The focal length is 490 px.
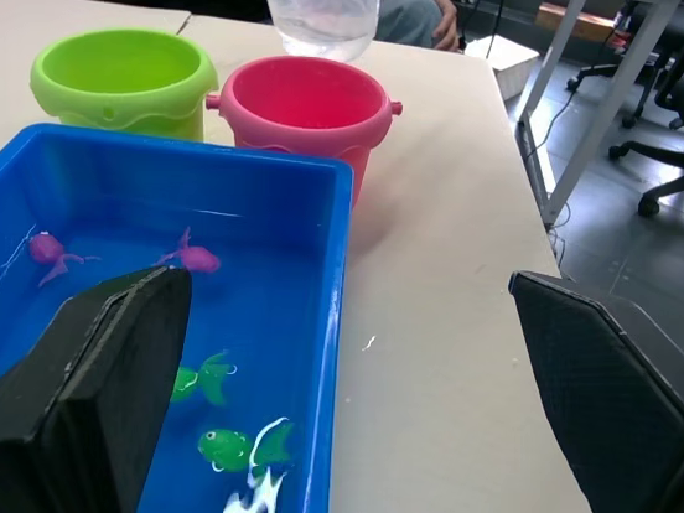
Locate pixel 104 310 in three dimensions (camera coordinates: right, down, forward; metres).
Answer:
(-0.034, 0.008, 0.069)

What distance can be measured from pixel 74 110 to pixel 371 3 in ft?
0.97

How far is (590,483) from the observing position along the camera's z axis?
7.2 cm

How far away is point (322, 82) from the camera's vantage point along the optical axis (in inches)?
14.67

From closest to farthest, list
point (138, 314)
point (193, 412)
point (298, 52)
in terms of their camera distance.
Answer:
point (138, 314), point (193, 412), point (298, 52)

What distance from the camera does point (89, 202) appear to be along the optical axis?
31.1cm

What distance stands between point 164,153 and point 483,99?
41.0 centimetres

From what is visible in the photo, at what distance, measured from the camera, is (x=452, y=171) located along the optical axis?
450 mm

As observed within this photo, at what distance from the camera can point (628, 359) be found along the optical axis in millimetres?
65

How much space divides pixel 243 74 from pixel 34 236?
16.8 cm

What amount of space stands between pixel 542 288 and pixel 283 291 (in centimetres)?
22.7

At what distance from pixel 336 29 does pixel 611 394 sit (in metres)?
0.47

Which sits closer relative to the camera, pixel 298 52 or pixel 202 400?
pixel 202 400

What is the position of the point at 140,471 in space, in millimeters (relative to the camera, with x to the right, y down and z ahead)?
(-29, 31, 69)

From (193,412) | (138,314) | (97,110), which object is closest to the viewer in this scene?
(138,314)

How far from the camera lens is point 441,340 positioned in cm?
30.0

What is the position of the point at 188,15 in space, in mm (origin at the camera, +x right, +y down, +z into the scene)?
(-217, -341, 682)

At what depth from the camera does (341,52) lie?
48.3 cm

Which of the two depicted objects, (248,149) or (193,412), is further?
(248,149)

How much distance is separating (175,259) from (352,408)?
5.75 inches

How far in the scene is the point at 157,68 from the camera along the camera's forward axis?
370 mm

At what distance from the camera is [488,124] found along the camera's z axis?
52.9 cm

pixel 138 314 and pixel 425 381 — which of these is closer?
pixel 138 314
